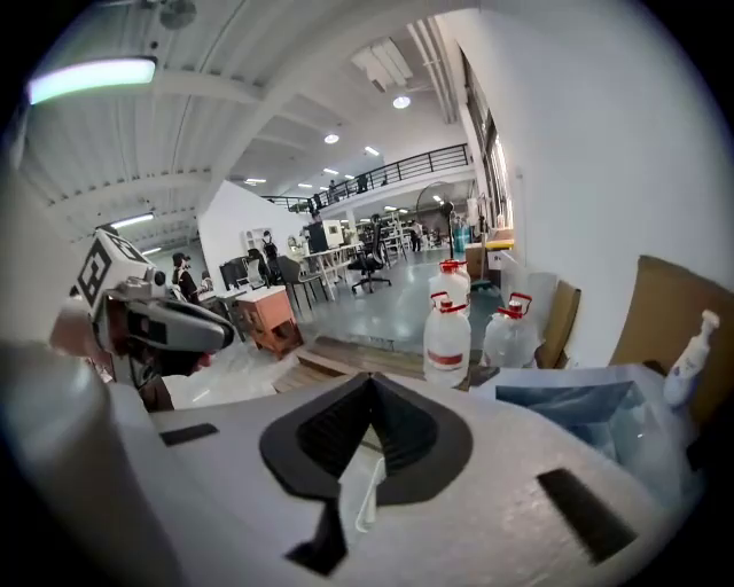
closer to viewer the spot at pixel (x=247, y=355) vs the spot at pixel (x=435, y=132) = the spot at pixel (x=247, y=355)
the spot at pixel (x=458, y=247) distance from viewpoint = 489 centimeters
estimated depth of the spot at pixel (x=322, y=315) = 218 centimeters
